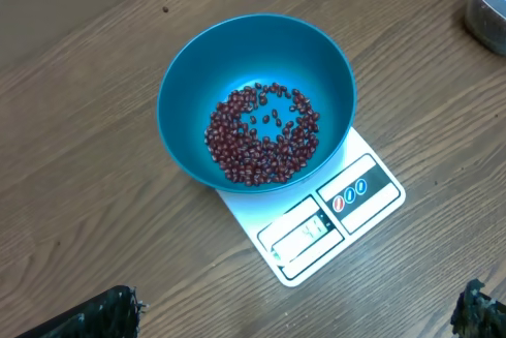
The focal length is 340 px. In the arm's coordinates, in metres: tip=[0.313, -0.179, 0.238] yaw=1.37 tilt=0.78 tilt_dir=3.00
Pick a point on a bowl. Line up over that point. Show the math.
Bowl: pixel (187, 94)
Spot straight below the gripper: (313, 301)
Gap right in the picture ≈ -0.117 m
Gap up in the picture ≈ 0.182 m
Picture right, in the arm's axes = (cos(yaw), sin(yaw)) = (cos(1.37), sin(1.37)) = (0.199, 0.980)
Picture up, in the arm's axes = (-sin(yaw), cos(yaw)) = (-0.980, 0.199)
Move = gap right · picture right + gap up · picture up = -0.117 · (0.199, 0.980) + 0.182 · (-0.980, 0.199) = (-0.202, -0.078) m
Target = tip + move = (0.313, -0.179) + (-0.202, -0.078) = (0.111, -0.257) m
Distance to move = √((-0.202)² + (-0.078)²) = 0.217 m
Lined up before the move (within 0.02 m)? 0.217 ≥ 0.02, so no
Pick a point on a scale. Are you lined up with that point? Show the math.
Scale: pixel (330, 221)
Spot straight below the gripper: (313, 301)
Gap right in the picture ≈ 0.017 m
Gap up in the picture ≈ 0.075 m
Picture right, in the arm's axes = (cos(yaw), sin(yaw)) = (cos(1.37), sin(1.37)) = (0.199, 0.980)
Picture up, in the arm's axes = (-sin(yaw), cos(yaw)) = (-0.980, 0.199)
Move = gap right · picture right + gap up · picture up = 0.017 · (0.199, 0.980) + 0.075 · (-0.980, 0.199) = (-0.070, 0.032) m
Target = tip + move = (0.313, -0.179) + (-0.070, 0.032) = (0.243, -0.147) m
Distance to move = √((-0.070)² + 0.032²) = 0.077 m
Lined up (within 0.02 m)? 0.077 ≥ 0.02, so no
